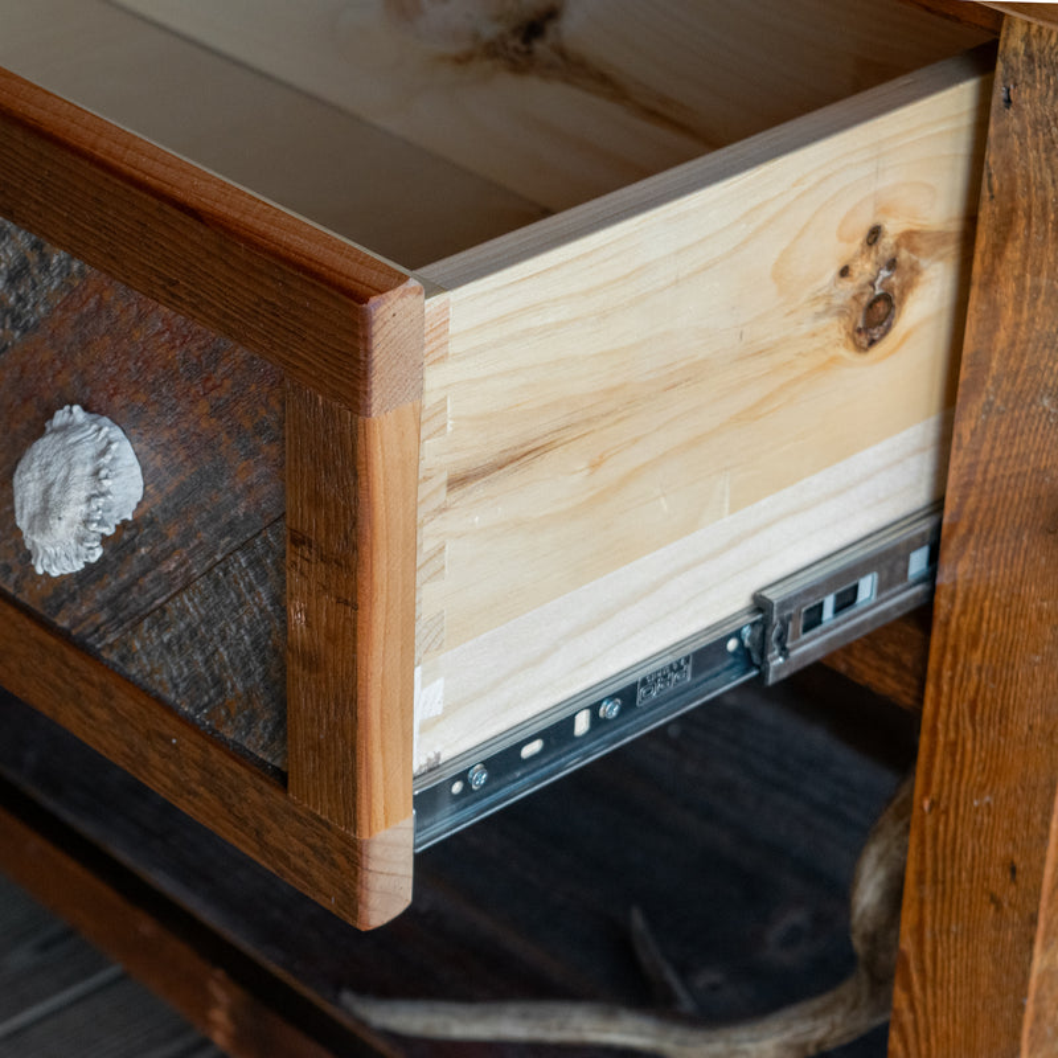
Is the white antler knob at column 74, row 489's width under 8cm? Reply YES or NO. YES
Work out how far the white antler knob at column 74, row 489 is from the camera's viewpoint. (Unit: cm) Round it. 113
